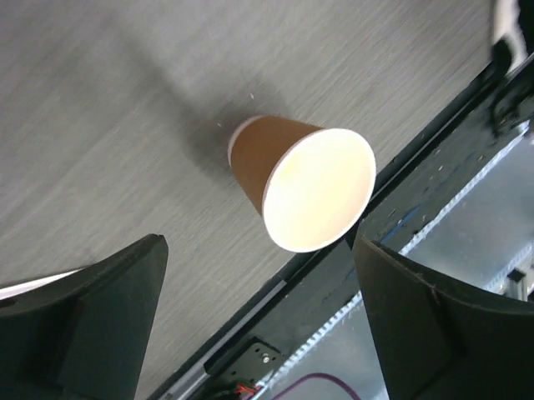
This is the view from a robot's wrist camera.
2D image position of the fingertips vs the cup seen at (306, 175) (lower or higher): Lower
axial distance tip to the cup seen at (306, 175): 2.2 in
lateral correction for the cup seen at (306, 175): Right
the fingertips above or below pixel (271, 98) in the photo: Below
